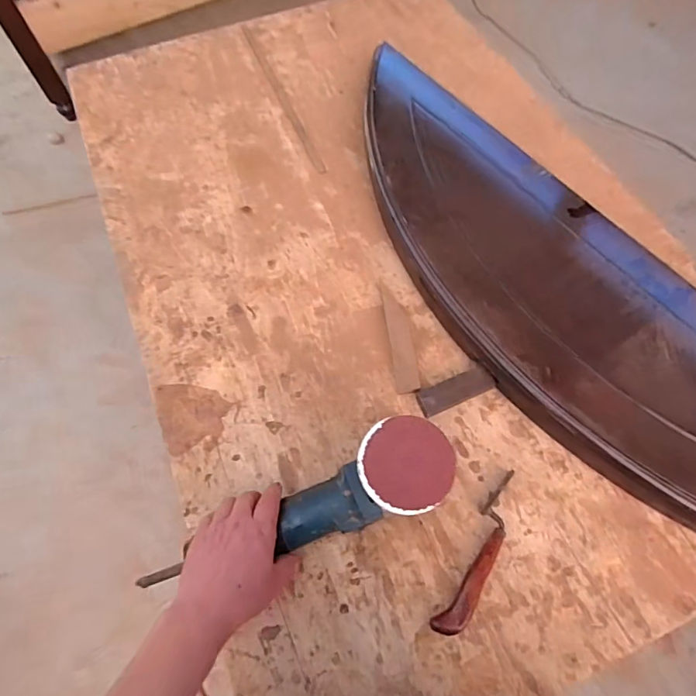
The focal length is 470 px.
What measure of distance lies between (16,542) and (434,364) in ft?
4.012

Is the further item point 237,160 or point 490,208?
point 237,160

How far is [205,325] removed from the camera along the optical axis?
66.0 centimetres

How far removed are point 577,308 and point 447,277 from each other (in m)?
0.167

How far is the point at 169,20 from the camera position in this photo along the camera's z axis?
1809 mm

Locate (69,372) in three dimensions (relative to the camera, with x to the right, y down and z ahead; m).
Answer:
(-0.834, 0.073, 1.416)

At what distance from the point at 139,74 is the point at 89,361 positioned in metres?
0.852

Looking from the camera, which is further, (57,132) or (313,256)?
(57,132)

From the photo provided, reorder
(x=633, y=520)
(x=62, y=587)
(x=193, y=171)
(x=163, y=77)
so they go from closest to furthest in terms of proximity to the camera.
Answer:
1. (x=633, y=520)
2. (x=193, y=171)
3. (x=163, y=77)
4. (x=62, y=587)

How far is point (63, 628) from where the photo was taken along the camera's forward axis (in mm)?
1102

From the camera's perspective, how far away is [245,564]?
0.427m

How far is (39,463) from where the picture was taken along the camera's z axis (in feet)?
4.284

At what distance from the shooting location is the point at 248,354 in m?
0.642

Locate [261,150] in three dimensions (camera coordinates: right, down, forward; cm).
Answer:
(-14.8, -33.9, 81.3)

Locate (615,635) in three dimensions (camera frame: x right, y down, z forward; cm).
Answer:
(27.9, 30.1, 49.5)

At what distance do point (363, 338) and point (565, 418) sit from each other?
0.882ft

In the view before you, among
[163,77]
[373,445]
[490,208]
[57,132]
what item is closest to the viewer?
[373,445]

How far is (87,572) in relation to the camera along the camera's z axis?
1.157 m

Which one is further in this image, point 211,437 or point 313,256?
point 313,256

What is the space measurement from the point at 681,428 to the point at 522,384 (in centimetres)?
17.5

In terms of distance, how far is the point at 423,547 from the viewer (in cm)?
53.1

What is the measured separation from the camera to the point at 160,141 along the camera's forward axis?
82.8 centimetres

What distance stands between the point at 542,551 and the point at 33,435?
138.3 cm
